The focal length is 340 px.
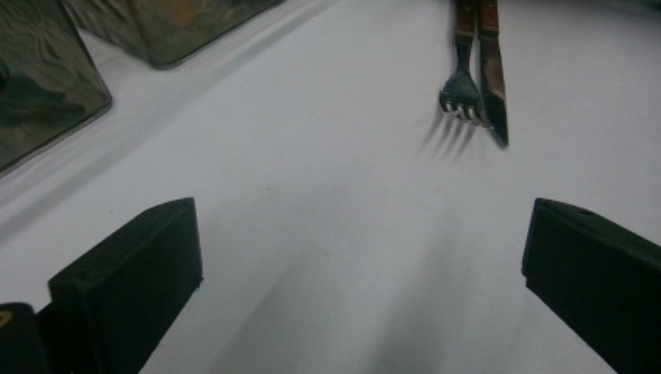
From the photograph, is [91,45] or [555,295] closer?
[555,295]

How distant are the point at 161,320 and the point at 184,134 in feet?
0.380

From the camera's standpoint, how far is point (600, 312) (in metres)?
0.067

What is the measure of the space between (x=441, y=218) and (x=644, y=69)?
20.9 cm

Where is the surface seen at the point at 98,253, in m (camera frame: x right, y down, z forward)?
(-0.043, 0.012, 0.062)

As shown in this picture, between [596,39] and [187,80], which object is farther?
[596,39]

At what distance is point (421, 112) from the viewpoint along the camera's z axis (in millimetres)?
189

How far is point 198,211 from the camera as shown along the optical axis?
0.142 meters

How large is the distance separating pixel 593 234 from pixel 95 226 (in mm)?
162

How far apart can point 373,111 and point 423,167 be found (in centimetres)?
4.4

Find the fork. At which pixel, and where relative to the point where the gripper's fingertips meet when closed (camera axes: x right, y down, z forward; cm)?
(463, 88), offset (6.9, -6.6, 8.7)

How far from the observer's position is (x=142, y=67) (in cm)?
19.6

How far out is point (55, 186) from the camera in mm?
144

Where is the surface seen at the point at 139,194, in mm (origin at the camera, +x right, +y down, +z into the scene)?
(-82, 3, 145)

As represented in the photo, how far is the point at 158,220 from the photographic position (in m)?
0.074

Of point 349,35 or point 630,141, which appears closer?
point 630,141

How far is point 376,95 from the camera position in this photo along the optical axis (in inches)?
7.70

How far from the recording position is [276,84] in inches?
7.68
